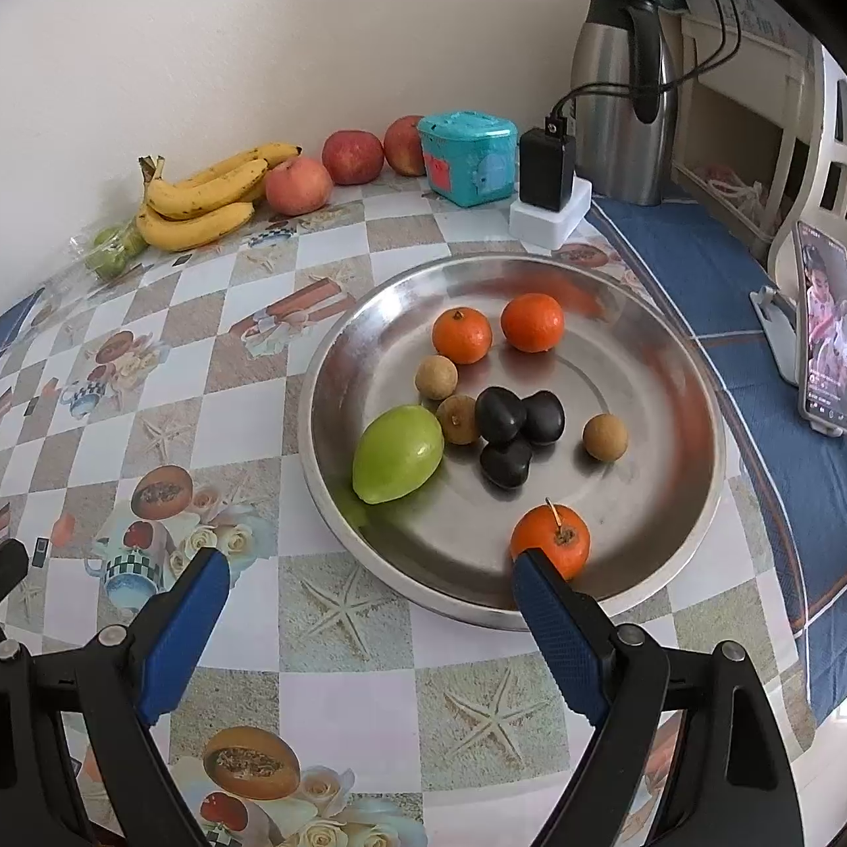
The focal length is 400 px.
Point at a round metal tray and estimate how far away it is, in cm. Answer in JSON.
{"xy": [653, 466], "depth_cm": 18.7}
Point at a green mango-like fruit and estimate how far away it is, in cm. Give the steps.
Position in the image: (398, 454)
Endpoints: (351, 475), (441, 431)
Size in the image = sqrt((441 - 351)**2 + (475 - 431)**2) = 100 px
True size ~ 4.9 cm
Depth = focal length * true size / size in the image = 400 * 4.9 / 100 = 19.6 cm
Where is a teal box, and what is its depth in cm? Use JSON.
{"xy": [469, 156], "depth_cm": 29.5}
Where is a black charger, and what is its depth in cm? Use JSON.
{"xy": [548, 166], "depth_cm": 24.2}
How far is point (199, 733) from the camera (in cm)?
16.2
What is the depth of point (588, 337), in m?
0.238
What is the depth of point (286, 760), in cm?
15.0
